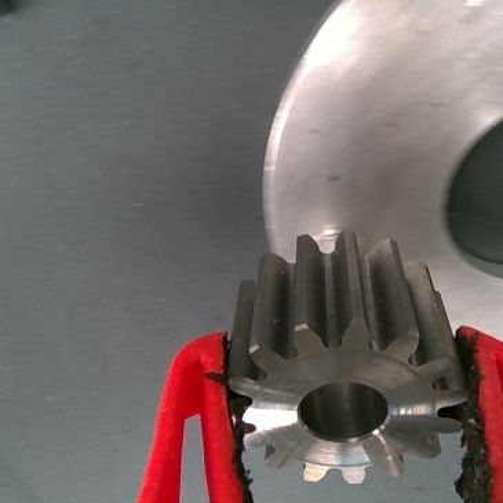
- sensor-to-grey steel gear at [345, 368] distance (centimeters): 8.3
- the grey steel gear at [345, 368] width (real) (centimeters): 3.6
